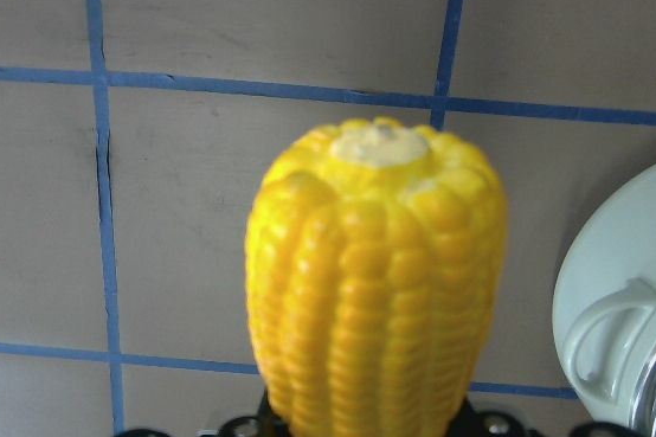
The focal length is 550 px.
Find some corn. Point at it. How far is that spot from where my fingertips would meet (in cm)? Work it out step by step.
Where the fingertips would meet: at (354, 379), depth ≈ 16.0 cm
Corn: at (375, 235), depth ≈ 9.4 cm
Ahead = object depth − fingertip depth = 9.4 − 16.0 = -6.6 cm
Right of the fingertips ≈ -0.1 cm
Down from the fingertips ≈ -4.9 cm
Distance = √(ahead² + right² + down²) = √((-6.6)² + (-0.1)² + (-4.9)²) = 8.2 cm
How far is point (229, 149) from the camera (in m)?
0.399
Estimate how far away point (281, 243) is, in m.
0.098
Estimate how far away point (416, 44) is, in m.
0.370
